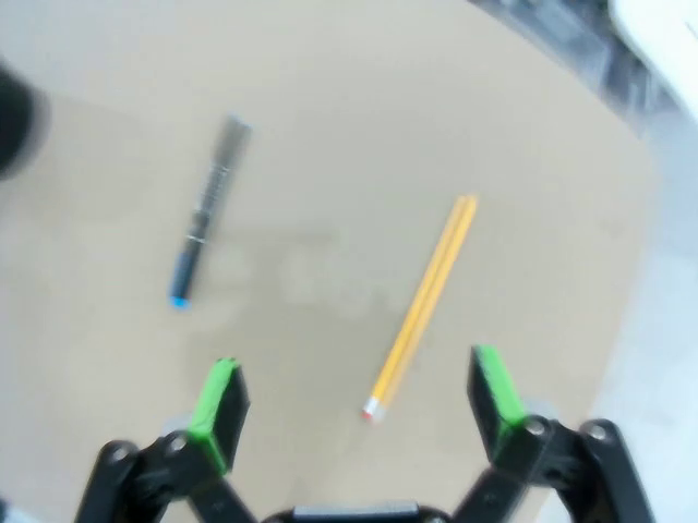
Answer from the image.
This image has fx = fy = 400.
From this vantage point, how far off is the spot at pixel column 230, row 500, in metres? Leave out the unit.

0.072

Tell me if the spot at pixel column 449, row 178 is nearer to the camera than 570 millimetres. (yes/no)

yes

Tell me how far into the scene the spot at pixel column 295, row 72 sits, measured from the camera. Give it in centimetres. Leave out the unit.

26.4

